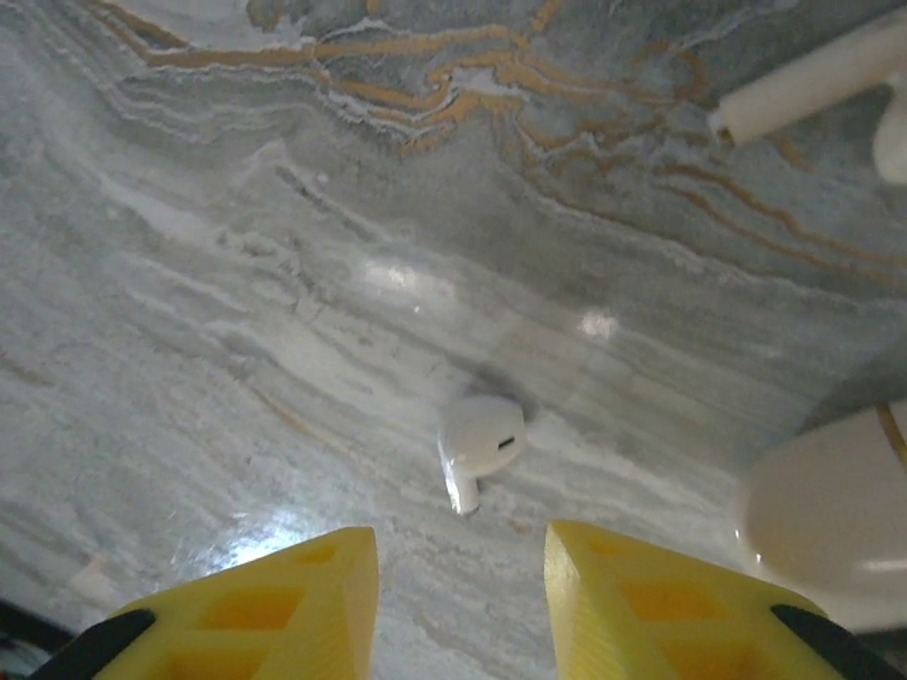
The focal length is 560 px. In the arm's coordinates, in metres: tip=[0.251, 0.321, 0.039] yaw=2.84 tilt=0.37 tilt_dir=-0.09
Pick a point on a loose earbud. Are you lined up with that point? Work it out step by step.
Loose earbud: pixel (479, 442)
Where the gripper would land: (491, 482)
Error right in the picture ≈ -0.001 m
Error up in the picture ≈ 0.011 m
Picture right, in the arm's axes = (cos(yaw), sin(yaw)) = (cos(2.84), sin(2.84)) = (-0.955, 0.297)
Picture up, in the arm's axes = (-sin(yaw), cos(yaw)) = (-0.297, -0.955)
Move = error right × picture right + error up × picture up = -0.001 × (-0.955, 0.297) + 0.011 × (-0.297, -0.955) = (-0.002, -0.011) m
Goal = tip + move = (0.251, 0.321) + (-0.002, -0.011) = (0.249, 0.310) m
Length of the move = √((-0.002)² + (-0.011)²) = 0.011 m
Lined up (within 0.02 m)? 0.011 < 0.02, so yes
